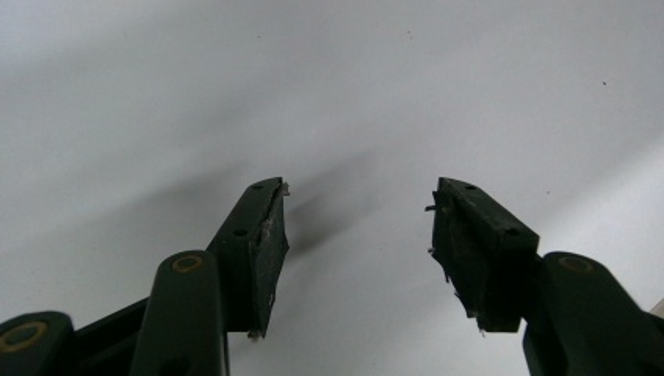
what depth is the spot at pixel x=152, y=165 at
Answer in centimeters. 12.5
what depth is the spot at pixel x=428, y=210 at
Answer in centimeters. 15.0
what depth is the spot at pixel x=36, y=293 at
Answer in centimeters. 11.5
